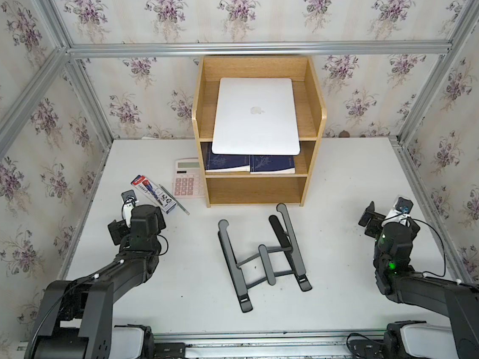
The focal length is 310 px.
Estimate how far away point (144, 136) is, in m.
1.248
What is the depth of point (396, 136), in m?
1.277
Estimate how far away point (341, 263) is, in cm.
90.9
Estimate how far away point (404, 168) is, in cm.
116.5
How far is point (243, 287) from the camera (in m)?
0.835
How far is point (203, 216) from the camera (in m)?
1.019
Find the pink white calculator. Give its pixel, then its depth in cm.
(187, 178), 108.1 cm
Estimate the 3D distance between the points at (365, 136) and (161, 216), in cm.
86.7
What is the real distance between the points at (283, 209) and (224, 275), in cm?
25.1
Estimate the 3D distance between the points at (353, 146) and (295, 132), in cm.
55.3
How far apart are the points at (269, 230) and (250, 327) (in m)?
0.288
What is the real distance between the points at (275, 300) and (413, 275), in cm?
36.1
